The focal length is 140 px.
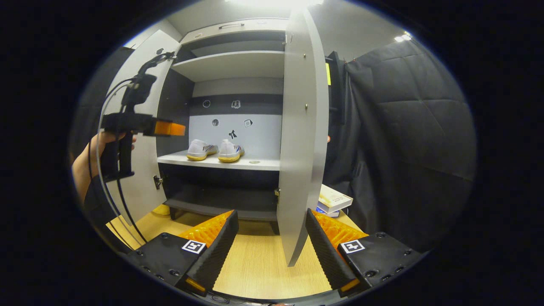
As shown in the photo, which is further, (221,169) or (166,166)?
(221,169)

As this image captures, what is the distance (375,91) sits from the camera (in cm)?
64.9

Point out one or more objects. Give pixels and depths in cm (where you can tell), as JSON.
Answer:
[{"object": "shelf", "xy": [263, 163], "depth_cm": 41.9}, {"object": "wooden floor", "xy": [259, 263]}, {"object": "dark padded wall", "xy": [408, 140]}]

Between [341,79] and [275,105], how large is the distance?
0.851 metres

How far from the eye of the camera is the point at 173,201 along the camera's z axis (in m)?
0.410

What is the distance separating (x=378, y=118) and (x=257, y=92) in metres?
0.804

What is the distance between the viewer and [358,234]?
0.077 metres

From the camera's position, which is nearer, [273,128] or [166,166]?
[166,166]

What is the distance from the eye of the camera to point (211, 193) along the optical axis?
0.545 metres

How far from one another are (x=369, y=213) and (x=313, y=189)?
1013 mm

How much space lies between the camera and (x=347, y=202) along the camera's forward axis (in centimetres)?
60.2

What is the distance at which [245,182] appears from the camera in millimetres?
662

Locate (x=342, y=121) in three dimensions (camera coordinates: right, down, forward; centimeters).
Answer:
(56.5, -32.4, 97.6)

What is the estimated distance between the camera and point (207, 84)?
0.574 m

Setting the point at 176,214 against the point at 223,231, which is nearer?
the point at 223,231

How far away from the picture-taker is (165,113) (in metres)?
0.390

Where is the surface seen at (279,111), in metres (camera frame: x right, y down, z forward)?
(0.033, -0.245, 0.630)

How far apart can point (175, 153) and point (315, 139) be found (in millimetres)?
590
